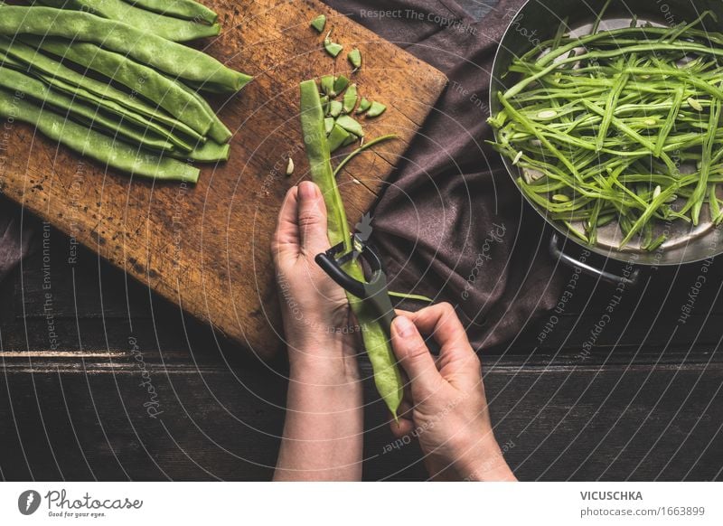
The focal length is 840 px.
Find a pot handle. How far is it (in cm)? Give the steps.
Position in the image: (590, 267)
Edges: (549, 248), (636, 284)
Apparent span = √((636 − 549)² + (284 − 248)²) = 94 px
True span ≈ 6.8 cm
Distance from the camera = focal length × true span ÷ apparent span = 840 × 6.8 ÷ 94 = 60.8 cm
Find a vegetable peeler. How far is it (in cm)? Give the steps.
Position in the image: (357, 286)
Edges: (335, 246), (394, 317)
Apparent span = √((394 − 335)² + (317 − 246)²) = 92 px
True span ≈ 6.7 cm
Distance from the camera = focal length × true span ÷ apparent span = 840 × 6.7 ÷ 92 = 61.2 cm
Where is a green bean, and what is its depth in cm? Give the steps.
Position in the image: (341, 235)
Edges: (300, 86), (395, 417)
Apparent span = √((395 − 300)² + (417 − 86)²) = 344 px
True span ≈ 25.2 cm
Distance from the camera = focal length × true span ÷ apparent span = 840 × 25.2 ÷ 344 = 61.5 cm
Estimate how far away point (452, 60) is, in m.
0.648
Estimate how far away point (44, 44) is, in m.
0.605
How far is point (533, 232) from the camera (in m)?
0.640
